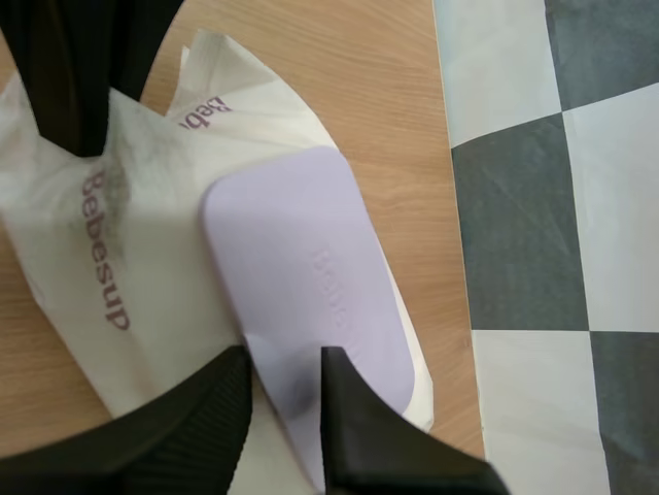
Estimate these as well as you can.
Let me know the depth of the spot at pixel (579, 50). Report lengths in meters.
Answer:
0.269 meters
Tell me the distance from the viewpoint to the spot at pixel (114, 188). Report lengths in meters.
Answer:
0.113 meters
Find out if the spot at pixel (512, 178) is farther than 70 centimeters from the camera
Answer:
No
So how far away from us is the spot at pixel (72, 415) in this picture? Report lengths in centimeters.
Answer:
15.2 centimeters
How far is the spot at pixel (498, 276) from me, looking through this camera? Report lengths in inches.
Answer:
12.3 inches
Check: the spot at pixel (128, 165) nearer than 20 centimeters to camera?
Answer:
Yes
